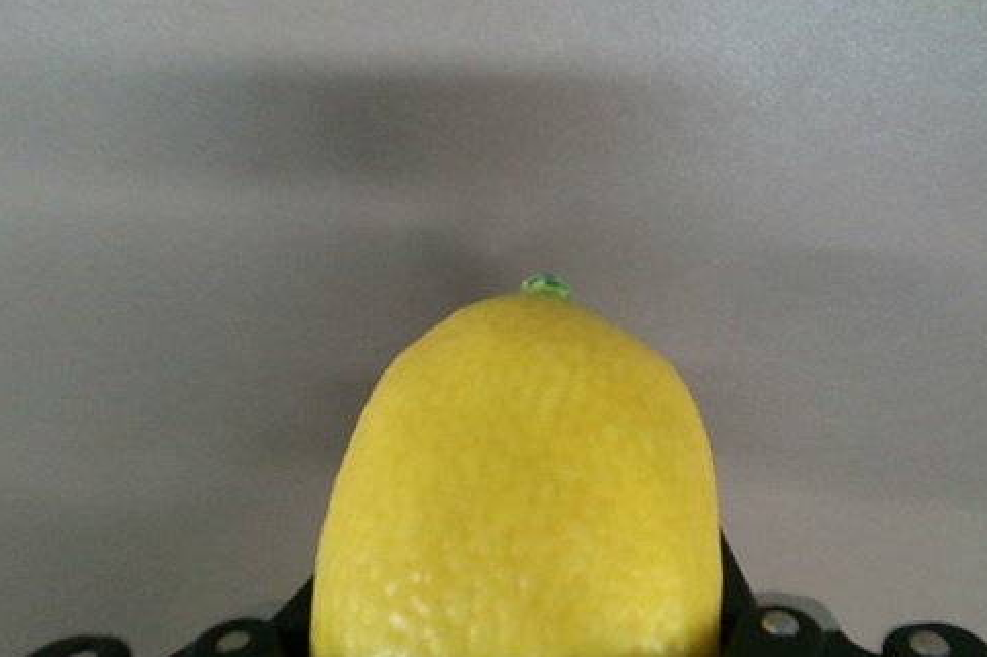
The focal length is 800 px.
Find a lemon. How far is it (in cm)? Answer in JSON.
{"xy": [519, 584], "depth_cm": 8.9}
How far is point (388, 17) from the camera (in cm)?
21.4
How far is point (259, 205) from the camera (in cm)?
22.7
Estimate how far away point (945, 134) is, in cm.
21.5
